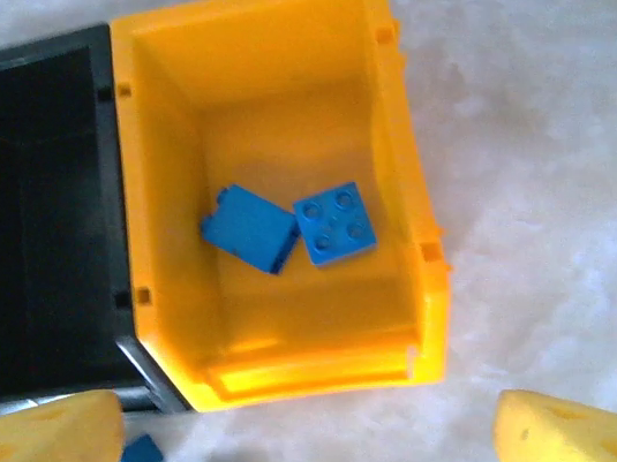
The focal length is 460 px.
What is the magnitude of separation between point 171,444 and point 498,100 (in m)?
0.265

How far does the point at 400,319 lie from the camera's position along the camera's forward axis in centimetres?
24.0

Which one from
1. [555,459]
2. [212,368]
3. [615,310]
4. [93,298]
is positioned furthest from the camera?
[93,298]

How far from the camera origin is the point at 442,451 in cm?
23.0

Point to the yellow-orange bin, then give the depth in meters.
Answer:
(398, 111), 0.181 meters

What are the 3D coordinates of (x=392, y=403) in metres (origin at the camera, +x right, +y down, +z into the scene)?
(0.044, 0.091, 0.237)

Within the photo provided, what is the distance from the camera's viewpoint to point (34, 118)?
255mm

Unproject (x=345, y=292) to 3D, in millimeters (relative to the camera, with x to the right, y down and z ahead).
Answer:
(20, 33, 246)

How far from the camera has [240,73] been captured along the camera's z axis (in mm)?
239

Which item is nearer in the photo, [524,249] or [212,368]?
[212,368]

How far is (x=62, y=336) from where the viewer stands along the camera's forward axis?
0.866 ft

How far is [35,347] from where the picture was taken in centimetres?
26.5

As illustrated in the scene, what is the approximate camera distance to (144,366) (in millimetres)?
193

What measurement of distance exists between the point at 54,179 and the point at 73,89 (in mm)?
72

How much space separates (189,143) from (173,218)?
5.6cm

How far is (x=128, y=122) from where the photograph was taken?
0.632 ft

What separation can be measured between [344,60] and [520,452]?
0.206 metres

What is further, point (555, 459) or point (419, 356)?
point (419, 356)
